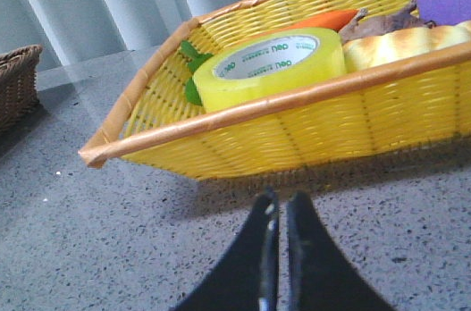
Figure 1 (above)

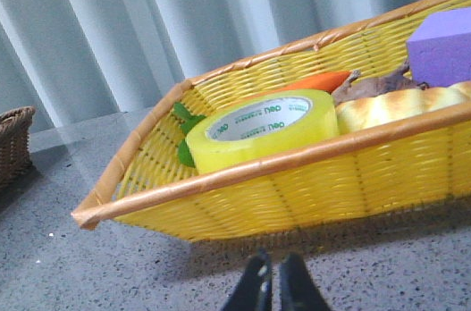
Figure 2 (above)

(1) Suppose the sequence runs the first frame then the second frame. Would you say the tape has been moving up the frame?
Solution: no
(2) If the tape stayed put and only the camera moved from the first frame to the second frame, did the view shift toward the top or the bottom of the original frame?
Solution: the top
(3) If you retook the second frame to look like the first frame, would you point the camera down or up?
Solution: down
